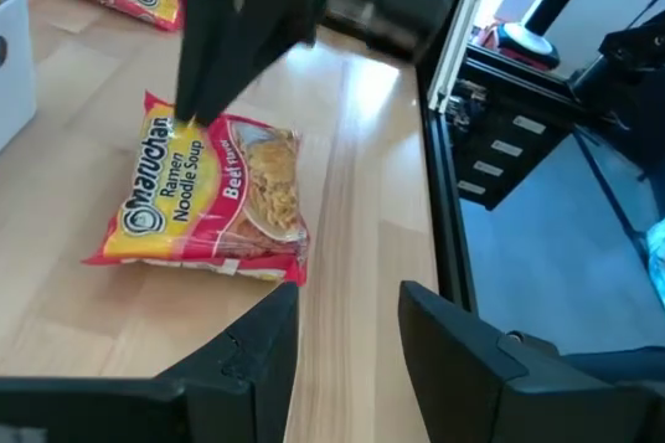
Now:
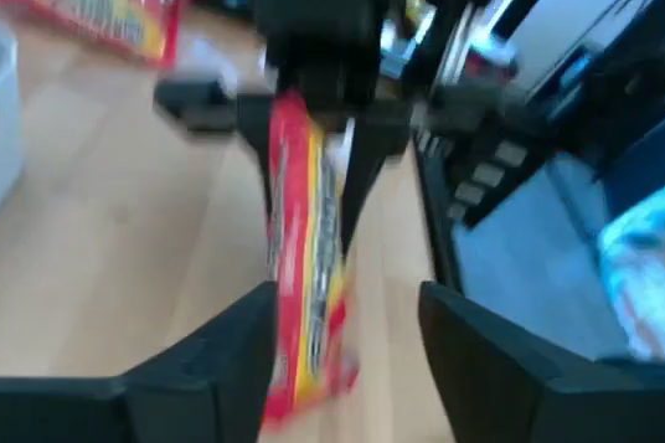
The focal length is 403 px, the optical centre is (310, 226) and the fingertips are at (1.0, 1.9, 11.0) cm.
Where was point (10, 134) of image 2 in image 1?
[22, 68]
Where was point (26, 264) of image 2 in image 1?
[34, 188]
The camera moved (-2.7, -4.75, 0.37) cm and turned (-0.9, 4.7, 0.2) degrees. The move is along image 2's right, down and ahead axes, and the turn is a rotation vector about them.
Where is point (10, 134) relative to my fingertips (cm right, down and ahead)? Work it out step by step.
Same point in image 1: (22, 68)
Lens distortion: small
With the camera's turn undone = (22, 68) rotated by (0.9, -4.7, -0.2) degrees = (-34, 51)
Shift in y = 51 - 134 = -83 px
Pixels from centre = 51 - 226 = -175 px
Depth = (focal length · move down - pixels from centre · move ahead) / shift = (403 · (-4.75) - (-175) · 0.37) / (-83) = (-1914.25 - (-64.75)) / (-83) = -1849.5 / (-83) = 22.3 cm
Right of the camera ≈ -16.8 cm
Down from the camera ≈ -5.1 cm
From the fingertips = (right, down, depth) - fingertips = (-16.8, -5.1, 22.3) - (1.0, 1.9, 11.0) = (-17.8, -7.0, 11.3) cm
Would closing now pinch that exact spot? no
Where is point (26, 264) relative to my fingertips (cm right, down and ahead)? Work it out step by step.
Same point in image 1: (34, 188)
Lens distortion: small
With the camera's turn undone = (34, 188) rotated by (0.9, -4.7, -0.2) degrees = (-18, 180)
Shift in y = 180 - 264 = -84 px
Pixels from centre = 180 - 226 = -46 px
Depth = (focal length · move down - pixels from centre · move ahead) / shift = (403 · (-4.75) - (-46) · 0.37) / (-84) = (-1914.25 - (-17.02)) / (-84) = -1897.23 / (-84) = 22.6 cm
Right of the camera ≈ -16.1 cm
Down from the camera ≈ 2.2 cm
From the fingertips = (right, down, depth) - fingertips = (-16.1, 2.2, 22.6) - (1.0, 1.9, 11.0) = (-17.1, 0.3, 11.6) cm
Would closing now pinch that exact spot? no
